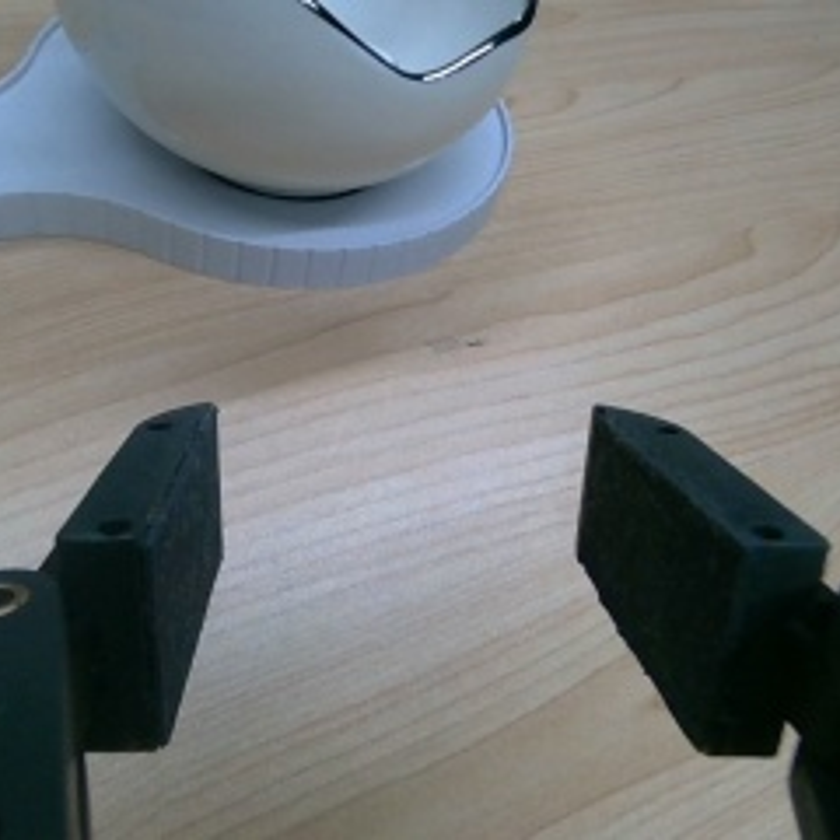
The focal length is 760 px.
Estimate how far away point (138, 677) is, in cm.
7.4
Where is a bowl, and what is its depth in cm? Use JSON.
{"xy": [306, 96], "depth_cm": 17.3}
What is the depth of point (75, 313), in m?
0.209
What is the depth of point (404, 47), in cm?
25.7
